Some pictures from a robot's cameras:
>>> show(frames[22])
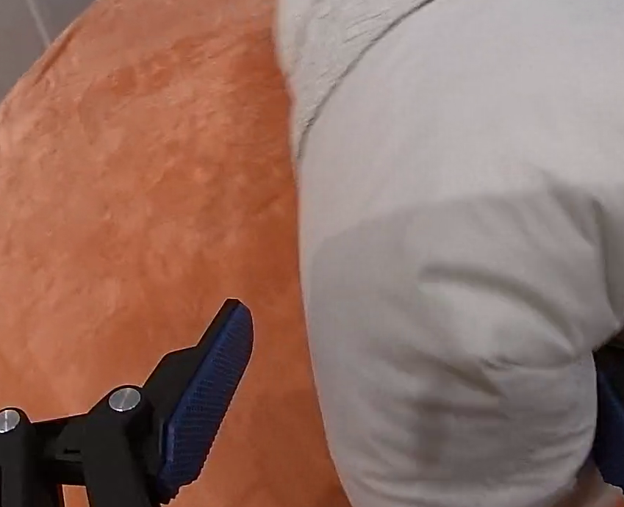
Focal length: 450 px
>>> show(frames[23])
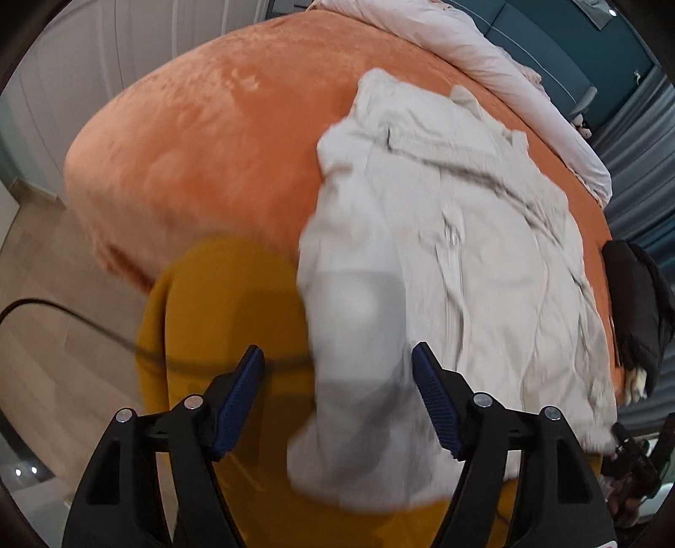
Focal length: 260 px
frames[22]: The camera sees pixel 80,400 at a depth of 19.4 cm.
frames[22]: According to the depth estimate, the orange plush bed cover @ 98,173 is 29.2 cm from the camera.
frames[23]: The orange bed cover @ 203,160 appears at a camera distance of 20.7 cm.
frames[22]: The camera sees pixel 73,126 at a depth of 33.9 cm.
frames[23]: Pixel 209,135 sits 21.9 cm from the camera.
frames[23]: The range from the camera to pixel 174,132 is 20.7 cm.
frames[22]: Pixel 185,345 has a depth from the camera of 20.3 cm.
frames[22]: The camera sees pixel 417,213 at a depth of 7.4 cm.
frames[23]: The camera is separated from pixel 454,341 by 18.2 cm.
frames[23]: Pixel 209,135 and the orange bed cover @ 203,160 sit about 4.1 cm from each other.
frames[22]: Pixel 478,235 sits 6.7 cm from the camera.
